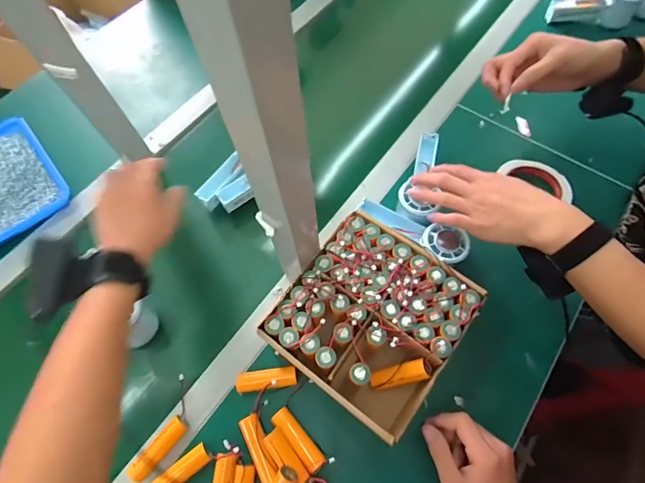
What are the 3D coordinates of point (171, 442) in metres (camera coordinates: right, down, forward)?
(-0.168, 0.223, 0.400)

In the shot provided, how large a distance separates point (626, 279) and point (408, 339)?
207mm

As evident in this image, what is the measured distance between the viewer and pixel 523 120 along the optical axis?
59.2 cm

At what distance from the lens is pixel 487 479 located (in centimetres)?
34.5

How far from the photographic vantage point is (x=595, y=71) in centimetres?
44.6

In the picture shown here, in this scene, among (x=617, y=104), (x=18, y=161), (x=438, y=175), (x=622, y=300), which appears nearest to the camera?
(x=622, y=300)

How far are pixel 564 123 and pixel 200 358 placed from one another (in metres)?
0.639

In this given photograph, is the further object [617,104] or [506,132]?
[506,132]

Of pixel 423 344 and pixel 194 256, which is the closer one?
pixel 423 344

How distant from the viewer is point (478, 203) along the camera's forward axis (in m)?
0.404

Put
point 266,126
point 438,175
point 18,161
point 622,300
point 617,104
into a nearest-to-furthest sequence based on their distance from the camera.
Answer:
1. point 266,126
2. point 622,300
3. point 438,175
4. point 617,104
5. point 18,161

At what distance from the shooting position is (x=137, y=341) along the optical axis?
452 mm

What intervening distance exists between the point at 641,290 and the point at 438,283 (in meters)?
0.178

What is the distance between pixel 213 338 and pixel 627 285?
48.3cm

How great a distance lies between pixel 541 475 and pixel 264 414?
40.54 inches

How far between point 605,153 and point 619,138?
2.5 cm

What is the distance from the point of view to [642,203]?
47.6 centimetres

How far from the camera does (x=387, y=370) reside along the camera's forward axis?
408 mm

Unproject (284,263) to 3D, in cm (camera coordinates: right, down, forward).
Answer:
(-5.0, 2.9, 47.5)

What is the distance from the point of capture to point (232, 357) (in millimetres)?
469

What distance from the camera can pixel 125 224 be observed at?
36.1 centimetres

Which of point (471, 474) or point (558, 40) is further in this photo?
point (558, 40)

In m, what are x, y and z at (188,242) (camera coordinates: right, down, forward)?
(-0.194, 0.002, 0.521)
